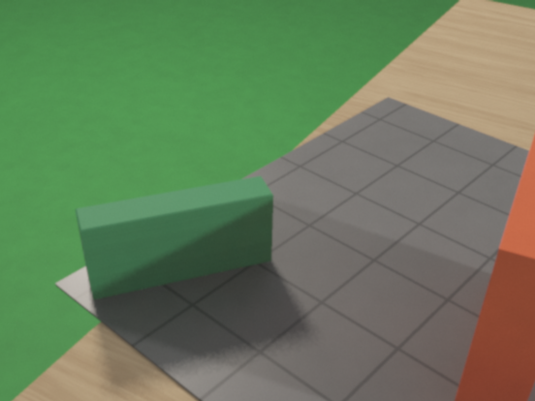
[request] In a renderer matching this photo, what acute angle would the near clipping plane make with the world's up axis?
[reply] 35°
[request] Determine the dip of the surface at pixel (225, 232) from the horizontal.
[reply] 90°
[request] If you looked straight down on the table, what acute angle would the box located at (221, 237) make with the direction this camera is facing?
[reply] 69°
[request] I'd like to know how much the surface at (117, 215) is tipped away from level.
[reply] 0°
